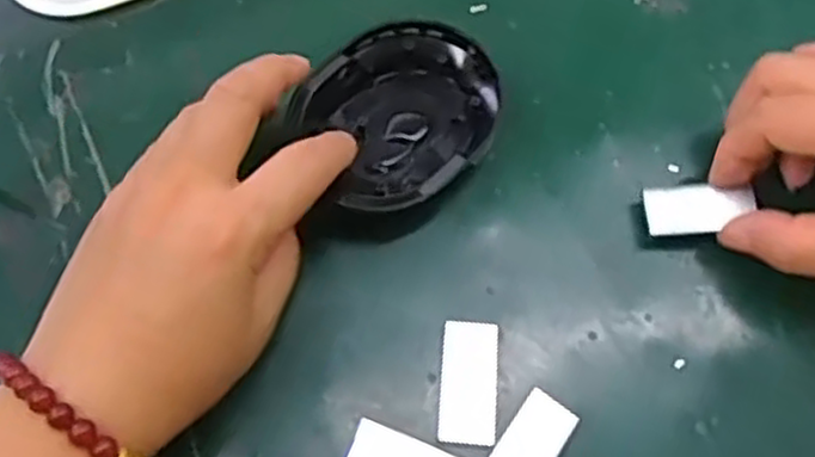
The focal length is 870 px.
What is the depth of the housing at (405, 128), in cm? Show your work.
Edge pixels: (328, 191), (499, 78)
Physical size ≈ 8.4 cm
Size in the image = √((499 − 328)² + (191 − 78)²) = 205 px
Distance from the camera = focal length × physical size / size in the image = 870 × 8.4 / 205 = 35.6 cm
